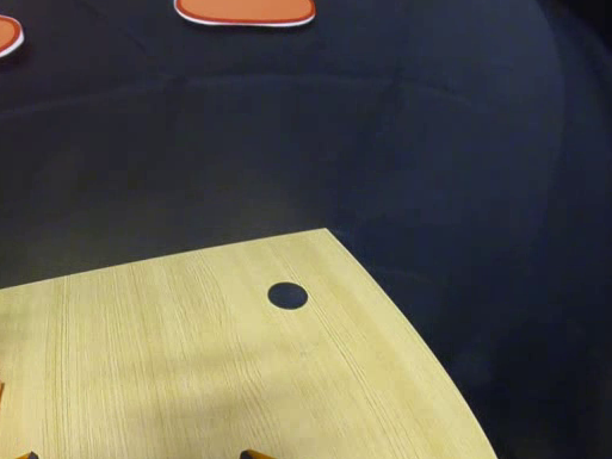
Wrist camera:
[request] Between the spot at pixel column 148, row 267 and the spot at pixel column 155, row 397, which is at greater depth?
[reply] the spot at pixel column 148, row 267
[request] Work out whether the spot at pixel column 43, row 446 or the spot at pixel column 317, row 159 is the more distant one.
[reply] the spot at pixel column 317, row 159
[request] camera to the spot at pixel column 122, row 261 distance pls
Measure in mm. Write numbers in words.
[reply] five hundred eight millimetres
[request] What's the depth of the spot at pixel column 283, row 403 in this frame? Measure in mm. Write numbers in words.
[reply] three hundred forty-six millimetres
